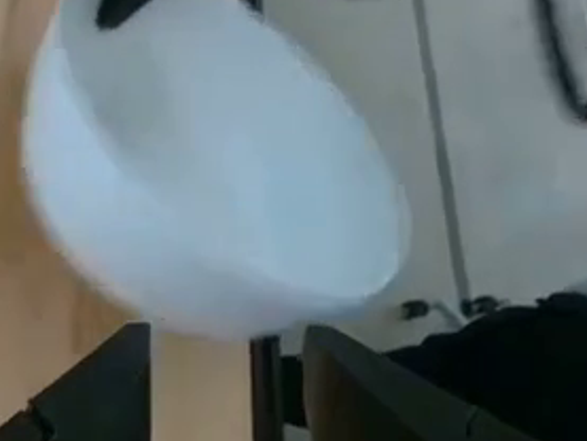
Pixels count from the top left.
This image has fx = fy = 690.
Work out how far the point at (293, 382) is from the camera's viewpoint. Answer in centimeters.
I'd estimate 34.8 cm.

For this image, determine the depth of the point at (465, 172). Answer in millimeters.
That's 2398 mm.

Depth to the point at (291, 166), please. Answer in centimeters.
It's 30.3 cm away.

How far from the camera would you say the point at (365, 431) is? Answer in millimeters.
That's 82 mm.

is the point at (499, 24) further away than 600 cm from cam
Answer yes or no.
no

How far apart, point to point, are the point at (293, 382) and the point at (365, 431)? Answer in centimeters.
About 27.2 cm, straight-line.

